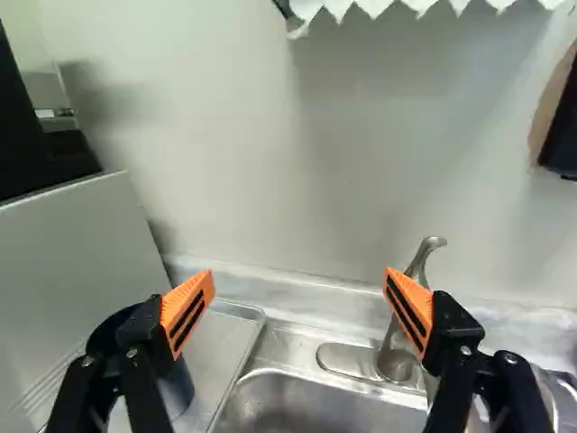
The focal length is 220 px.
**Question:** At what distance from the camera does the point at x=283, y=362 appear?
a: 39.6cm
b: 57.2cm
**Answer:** a: 39.6cm

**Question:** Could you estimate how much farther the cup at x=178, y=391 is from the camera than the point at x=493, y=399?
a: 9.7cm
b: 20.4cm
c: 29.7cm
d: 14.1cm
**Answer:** b: 20.4cm

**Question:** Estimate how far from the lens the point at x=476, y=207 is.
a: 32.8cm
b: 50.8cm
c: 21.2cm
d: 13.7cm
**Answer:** a: 32.8cm

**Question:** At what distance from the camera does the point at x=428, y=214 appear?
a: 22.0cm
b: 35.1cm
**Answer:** b: 35.1cm

